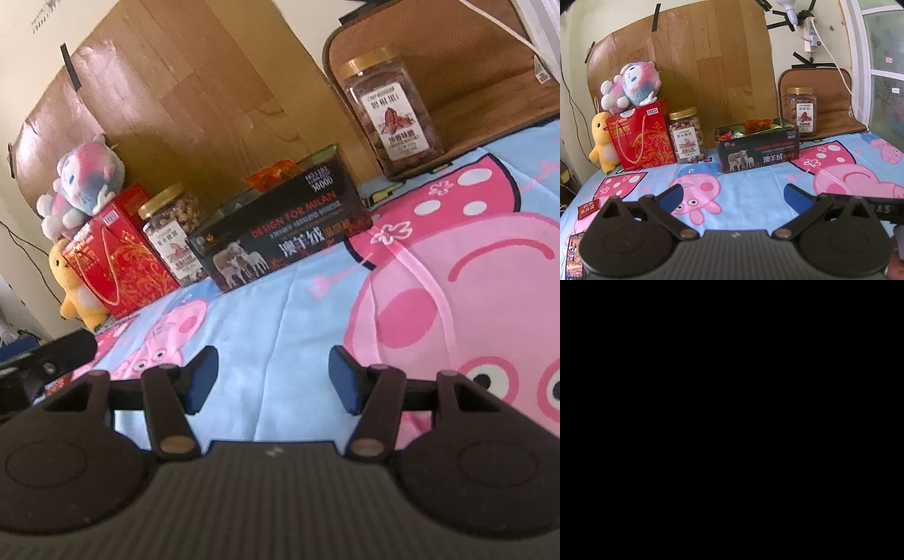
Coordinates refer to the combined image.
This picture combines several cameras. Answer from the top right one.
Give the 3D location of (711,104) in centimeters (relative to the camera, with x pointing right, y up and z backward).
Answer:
(-8.3, 14.9, -53.3)

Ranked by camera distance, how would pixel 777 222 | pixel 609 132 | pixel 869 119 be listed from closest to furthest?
pixel 777 222, pixel 609 132, pixel 869 119

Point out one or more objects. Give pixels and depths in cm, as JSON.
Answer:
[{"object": "cartoon-print cloth", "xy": [754, 183], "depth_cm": 32.4}, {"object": "round nut jar", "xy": [687, 136], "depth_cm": 42.3}, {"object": "squarish jar", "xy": [802, 112], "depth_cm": 46.0}]

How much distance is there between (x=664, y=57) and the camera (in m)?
0.44

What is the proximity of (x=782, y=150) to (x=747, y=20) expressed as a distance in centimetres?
44.5

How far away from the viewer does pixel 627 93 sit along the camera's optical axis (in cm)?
36.8

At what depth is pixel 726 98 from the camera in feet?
1.74

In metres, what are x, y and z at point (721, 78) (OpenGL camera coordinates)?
(-0.048, 0.231, -0.499)

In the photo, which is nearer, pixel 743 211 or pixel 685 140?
pixel 743 211

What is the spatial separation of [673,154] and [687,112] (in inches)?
5.31

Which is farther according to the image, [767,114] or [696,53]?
[767,114]

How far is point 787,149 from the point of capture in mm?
366

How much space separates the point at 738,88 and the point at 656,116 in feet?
0.92

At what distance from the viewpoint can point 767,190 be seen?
0.972 ft

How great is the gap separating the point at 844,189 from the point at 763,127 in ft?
0.83

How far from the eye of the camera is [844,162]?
324 millimetres

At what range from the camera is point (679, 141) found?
0.42 metres

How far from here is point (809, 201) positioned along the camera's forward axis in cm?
9.7
